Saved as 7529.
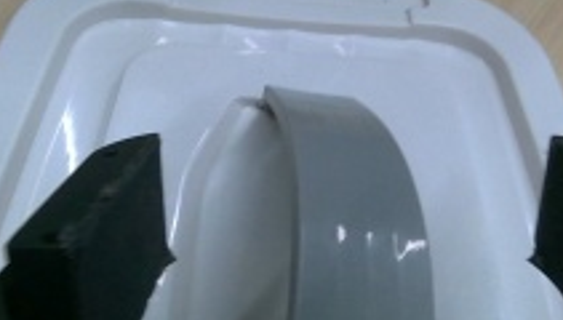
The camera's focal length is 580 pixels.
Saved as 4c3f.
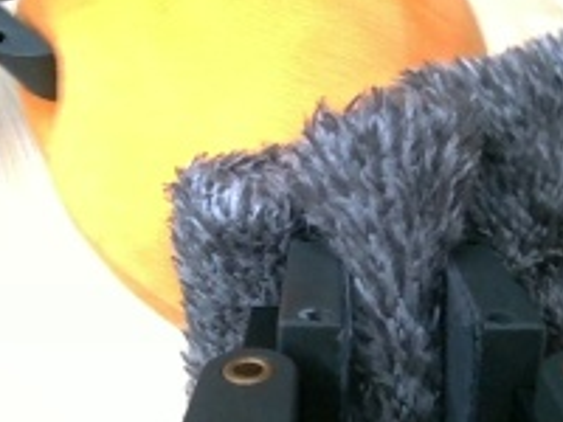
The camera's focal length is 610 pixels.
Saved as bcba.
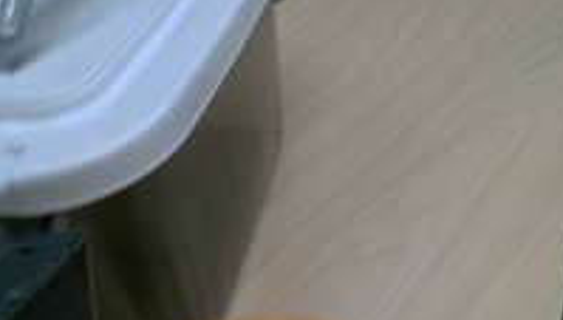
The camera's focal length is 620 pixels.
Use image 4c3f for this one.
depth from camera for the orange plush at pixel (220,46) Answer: About 14.5 cm
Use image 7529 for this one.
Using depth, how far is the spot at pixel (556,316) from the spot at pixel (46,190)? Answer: About 13.1 cm
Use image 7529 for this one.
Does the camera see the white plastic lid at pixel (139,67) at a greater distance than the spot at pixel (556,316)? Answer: Yes
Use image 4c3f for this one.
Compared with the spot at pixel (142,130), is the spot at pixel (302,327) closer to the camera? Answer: Yes
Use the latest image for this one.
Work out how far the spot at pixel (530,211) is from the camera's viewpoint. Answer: About 31.4 cm
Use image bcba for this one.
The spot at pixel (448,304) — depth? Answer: About 27.5 cm
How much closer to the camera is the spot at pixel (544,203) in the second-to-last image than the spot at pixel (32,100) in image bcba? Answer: 11.9 cm
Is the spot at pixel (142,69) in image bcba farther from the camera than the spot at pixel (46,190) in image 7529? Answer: Yes
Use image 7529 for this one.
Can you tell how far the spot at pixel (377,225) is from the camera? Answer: About 10.1 cm
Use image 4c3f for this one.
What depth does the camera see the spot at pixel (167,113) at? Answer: About 14.5 cm
